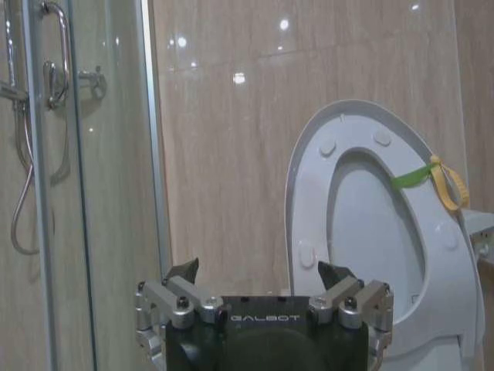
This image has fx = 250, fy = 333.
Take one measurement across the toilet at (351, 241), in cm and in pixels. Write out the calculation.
Actual size ≈ 36.1 cm
Edge pixels: (286, 249), (465, 228)
Apparent size = √((465 − 286)² + (249 − 228)²) = 180 px
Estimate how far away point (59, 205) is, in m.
0.47
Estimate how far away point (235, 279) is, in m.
0.85
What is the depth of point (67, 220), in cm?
48.0
